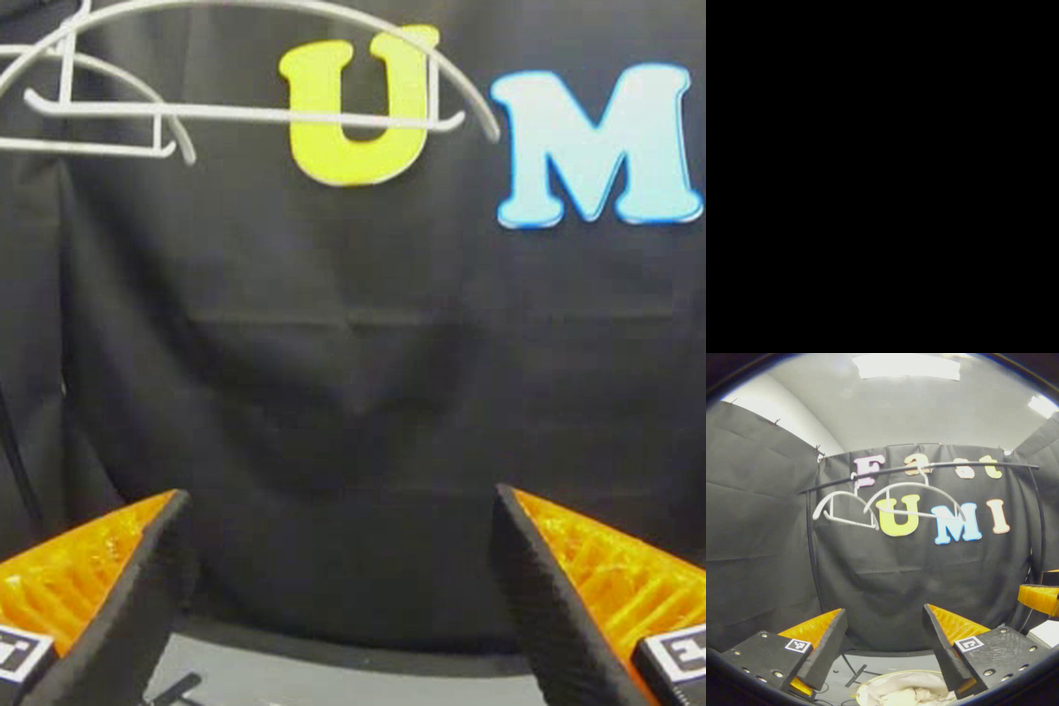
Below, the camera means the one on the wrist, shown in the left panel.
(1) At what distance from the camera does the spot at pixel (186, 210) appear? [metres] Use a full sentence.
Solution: The picture puts the spot at pixel (186, 210) at a depth of 1.008m.
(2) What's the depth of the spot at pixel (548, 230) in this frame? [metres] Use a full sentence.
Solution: Measured from the camera, the spot at pixel (548, 230) is 0.877m away.
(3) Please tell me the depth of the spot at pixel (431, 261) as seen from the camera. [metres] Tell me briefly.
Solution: The spot at pixel (431, 261) sits 0.930m from the camera.
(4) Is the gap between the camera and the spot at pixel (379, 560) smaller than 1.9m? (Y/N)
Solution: Y
